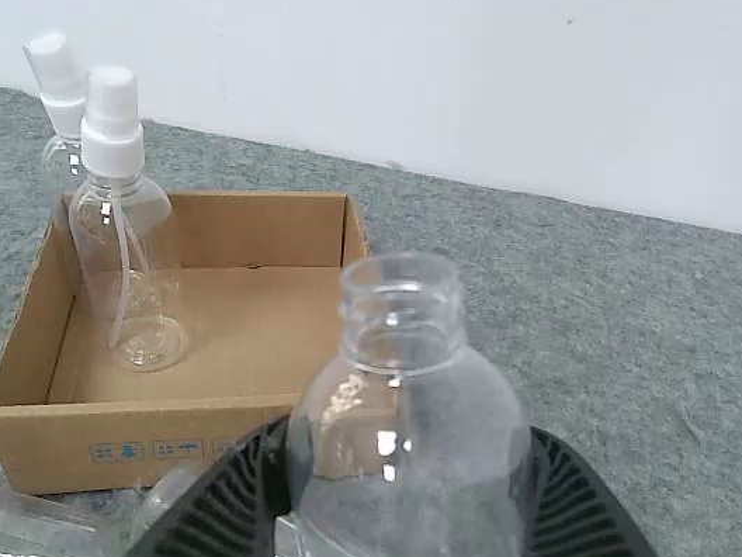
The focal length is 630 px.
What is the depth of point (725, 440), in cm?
43.7
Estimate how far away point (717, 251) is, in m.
0.60
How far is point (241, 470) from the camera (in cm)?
11.0
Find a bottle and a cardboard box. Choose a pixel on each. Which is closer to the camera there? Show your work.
Bottle: pixel (411, 439), depth ≈ 11.0 cm
Cardboard box: pixel (76, 422), depth ≈ 29.5 cm
Depths: 11.0 < 29.5
Closer: bottle
